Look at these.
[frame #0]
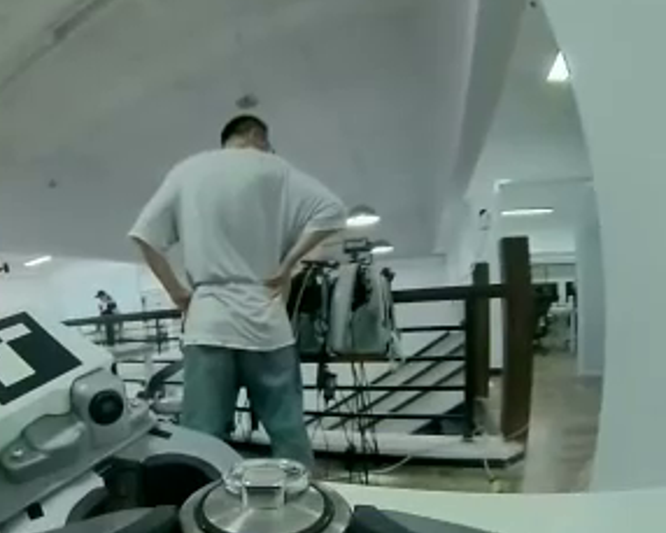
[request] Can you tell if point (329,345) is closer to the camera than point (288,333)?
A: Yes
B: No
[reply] B
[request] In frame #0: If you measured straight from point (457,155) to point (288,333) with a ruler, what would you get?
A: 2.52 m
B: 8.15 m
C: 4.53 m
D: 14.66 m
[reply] A
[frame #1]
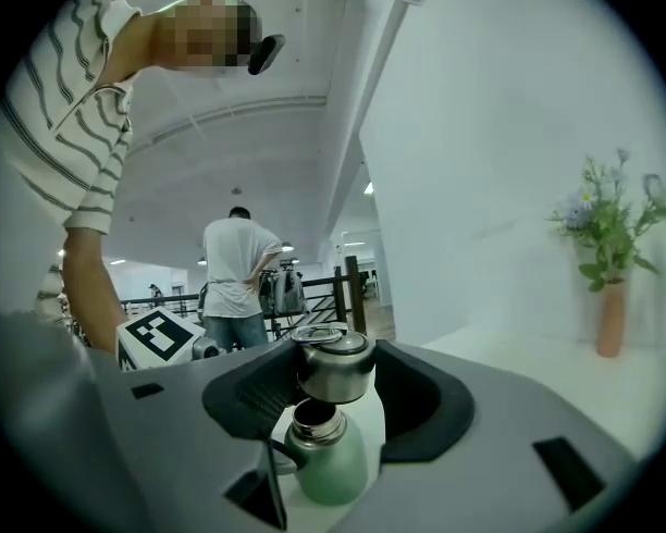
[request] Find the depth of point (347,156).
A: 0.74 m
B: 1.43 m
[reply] B
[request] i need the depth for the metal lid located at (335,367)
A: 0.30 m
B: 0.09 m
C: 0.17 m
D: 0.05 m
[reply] B
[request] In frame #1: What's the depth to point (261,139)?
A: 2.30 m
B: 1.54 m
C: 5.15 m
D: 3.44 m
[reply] A
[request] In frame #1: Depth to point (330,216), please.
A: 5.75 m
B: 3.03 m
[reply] B
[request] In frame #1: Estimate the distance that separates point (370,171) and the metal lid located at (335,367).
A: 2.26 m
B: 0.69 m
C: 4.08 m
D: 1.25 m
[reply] D
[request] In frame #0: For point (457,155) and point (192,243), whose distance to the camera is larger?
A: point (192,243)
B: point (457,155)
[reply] B
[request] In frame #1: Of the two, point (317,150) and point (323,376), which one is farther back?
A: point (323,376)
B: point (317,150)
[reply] B
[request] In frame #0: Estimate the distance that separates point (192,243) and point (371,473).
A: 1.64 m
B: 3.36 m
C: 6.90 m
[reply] A
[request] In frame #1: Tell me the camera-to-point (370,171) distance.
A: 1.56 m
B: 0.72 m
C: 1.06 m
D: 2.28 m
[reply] C
